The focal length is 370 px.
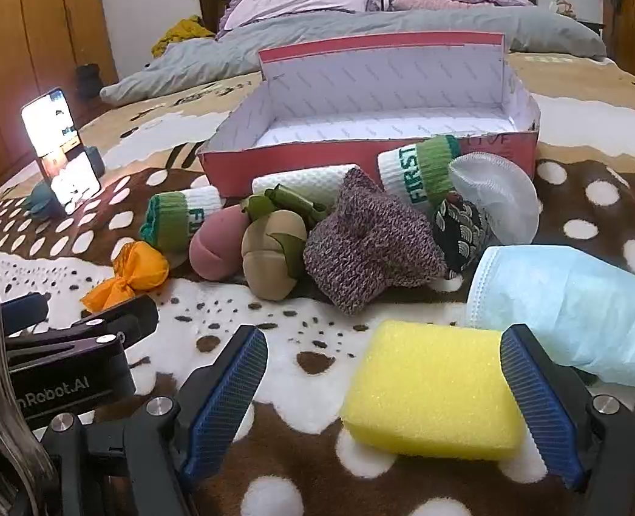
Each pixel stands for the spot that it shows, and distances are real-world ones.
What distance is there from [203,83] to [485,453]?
119.1cm

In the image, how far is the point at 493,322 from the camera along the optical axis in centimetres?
15.8

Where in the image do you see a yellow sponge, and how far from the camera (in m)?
(433, 388), 0.131 m

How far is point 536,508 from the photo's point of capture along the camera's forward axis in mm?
100

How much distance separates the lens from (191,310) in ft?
0.757

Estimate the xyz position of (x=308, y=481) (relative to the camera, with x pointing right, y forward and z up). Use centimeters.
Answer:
(-0.7, 13.4, -9.1)

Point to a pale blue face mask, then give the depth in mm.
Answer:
[591, 315], 128 mm

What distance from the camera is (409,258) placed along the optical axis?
0.595 feet

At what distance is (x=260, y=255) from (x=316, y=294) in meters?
0.040

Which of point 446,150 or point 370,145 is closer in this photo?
point 446,150

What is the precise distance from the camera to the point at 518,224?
7.10 inches

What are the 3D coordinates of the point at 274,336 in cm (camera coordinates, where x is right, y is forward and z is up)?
(-2.4, 19.7, -4.2)

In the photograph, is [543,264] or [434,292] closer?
[543,264]

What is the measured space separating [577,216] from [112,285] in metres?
0.322

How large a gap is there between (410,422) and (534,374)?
0.183 ft

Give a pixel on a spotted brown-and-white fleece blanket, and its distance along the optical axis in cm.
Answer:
(360, 509), 12.0 cm

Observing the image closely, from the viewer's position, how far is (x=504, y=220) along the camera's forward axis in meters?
0.182

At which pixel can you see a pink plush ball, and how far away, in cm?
(218, 248), 23.3 cm

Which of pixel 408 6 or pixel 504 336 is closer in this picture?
pixel 504 336

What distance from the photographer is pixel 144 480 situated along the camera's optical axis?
0.185 feet

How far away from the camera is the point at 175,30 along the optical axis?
1.898 meters

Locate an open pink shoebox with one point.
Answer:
(373,163)
